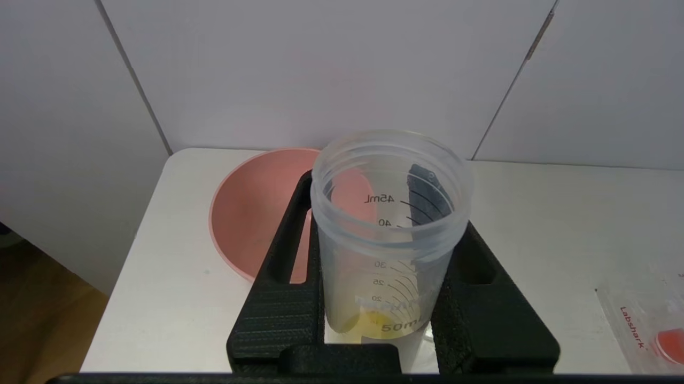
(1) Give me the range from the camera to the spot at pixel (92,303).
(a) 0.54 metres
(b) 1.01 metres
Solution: (b)
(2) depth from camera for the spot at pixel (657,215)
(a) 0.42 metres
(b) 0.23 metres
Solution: (a)
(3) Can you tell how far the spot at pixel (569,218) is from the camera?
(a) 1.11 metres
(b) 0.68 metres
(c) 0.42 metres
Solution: (c)
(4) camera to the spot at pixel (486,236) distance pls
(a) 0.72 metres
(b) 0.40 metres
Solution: (b)
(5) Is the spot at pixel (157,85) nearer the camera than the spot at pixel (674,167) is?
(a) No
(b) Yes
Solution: (b)
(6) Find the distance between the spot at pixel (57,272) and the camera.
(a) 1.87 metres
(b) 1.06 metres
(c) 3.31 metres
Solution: (b)
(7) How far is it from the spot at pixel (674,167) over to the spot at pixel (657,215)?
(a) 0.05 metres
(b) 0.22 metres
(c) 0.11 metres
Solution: (c)
